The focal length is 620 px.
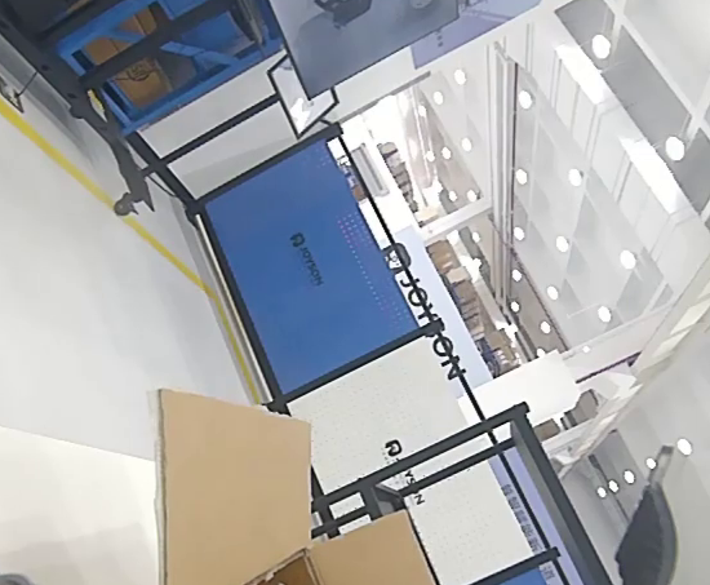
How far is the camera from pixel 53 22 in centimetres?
257.6

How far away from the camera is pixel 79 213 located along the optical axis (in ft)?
8.204

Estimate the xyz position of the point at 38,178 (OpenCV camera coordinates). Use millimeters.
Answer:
(-1128, -401, 2304)

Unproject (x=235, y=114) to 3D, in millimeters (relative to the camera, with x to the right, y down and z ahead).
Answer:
(-658, -963, 3663)

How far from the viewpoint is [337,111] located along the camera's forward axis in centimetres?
379.4

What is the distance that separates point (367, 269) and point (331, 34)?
126.4 cm

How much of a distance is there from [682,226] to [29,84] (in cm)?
488.2

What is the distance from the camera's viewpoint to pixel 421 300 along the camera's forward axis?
3.563 m

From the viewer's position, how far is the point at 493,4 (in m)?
3.875

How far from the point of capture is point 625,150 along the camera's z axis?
5.337m

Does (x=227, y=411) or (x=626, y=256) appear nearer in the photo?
(x=227, y=411)

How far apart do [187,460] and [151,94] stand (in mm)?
3333

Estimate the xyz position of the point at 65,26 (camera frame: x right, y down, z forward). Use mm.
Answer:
(-1116, -1013, 2587)

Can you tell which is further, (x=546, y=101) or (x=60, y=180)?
(x=546, y=101)

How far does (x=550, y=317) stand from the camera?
635.7 centimetres

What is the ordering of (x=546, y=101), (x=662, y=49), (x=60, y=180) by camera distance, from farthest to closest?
(x=546, y=101), (x=662, y=49), (x=60, y=180)

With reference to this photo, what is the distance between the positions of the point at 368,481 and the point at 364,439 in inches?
85.80

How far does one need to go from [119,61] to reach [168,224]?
2.967 ft

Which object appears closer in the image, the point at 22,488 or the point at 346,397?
the point at 22,488

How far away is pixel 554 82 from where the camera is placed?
5.543m

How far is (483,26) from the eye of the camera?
398.4cm

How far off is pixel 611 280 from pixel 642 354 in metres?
0.779

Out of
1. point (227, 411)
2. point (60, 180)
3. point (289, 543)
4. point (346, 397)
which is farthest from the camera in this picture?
point (346, 397)
